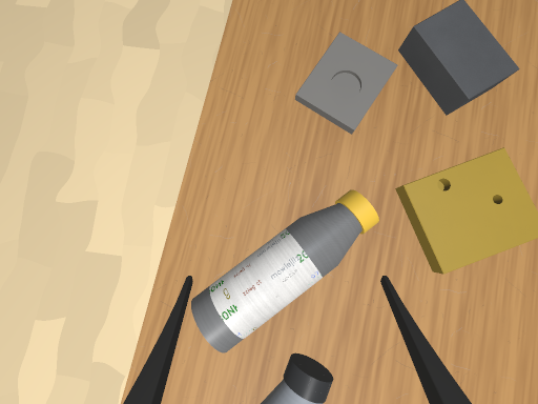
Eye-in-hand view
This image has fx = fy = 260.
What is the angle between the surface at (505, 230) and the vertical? roughly 90°
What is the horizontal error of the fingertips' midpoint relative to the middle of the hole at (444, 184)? roughly 13.4 centimeters
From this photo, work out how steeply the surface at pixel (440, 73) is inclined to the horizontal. roughly 89°
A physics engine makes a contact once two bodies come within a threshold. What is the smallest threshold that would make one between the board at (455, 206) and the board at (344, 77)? roughly 5.6 centimeters
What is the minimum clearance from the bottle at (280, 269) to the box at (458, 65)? roughly 10.9 centimeters
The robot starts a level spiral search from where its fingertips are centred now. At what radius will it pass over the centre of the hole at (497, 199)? roughly 16.5 centimeters
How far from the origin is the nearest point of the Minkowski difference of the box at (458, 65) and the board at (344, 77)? roughly 1.4 centimeters
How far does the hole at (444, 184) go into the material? roughly 0.8 centimeters
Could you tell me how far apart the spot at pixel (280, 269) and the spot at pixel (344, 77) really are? roughly 16.6 centimeters
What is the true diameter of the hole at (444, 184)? roughly 1.0 centimeters
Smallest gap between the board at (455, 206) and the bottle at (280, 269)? roughly 3.3 centimeters
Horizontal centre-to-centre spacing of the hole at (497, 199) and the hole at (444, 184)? roughly 4.0 centimeters
